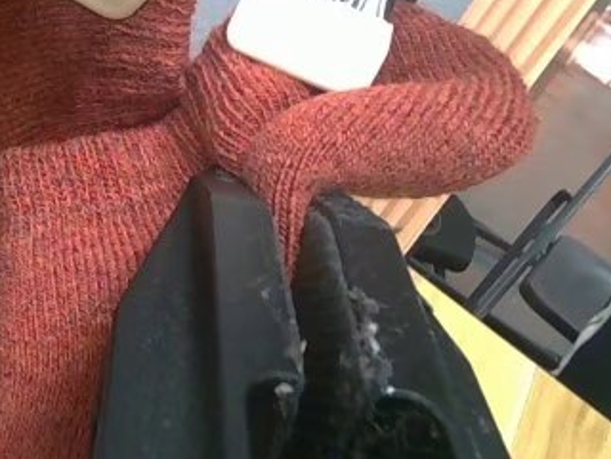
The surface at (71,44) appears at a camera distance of 10 cm.
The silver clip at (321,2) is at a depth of 10 cm.
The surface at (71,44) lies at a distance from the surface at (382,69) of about 4 cm.
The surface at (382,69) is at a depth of 10 cm.
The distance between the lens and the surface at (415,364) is 7 cm.
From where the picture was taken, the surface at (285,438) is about 7 cm away.
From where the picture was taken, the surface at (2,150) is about 10 cm away.
